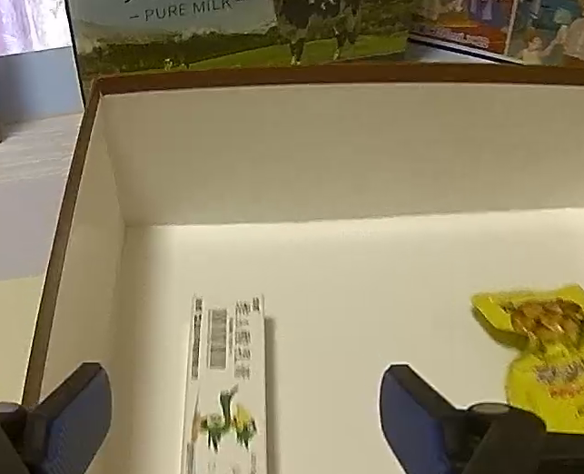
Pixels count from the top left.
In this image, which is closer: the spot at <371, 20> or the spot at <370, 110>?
spot at <370, 110>
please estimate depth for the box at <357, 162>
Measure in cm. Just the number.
40.7
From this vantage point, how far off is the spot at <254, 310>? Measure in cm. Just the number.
35.7
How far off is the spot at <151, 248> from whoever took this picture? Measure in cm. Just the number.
42.1
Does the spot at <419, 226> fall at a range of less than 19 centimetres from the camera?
No
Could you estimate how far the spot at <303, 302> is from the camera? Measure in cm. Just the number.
39.6
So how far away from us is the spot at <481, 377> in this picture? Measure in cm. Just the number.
36.2
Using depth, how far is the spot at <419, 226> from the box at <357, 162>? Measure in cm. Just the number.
6.6
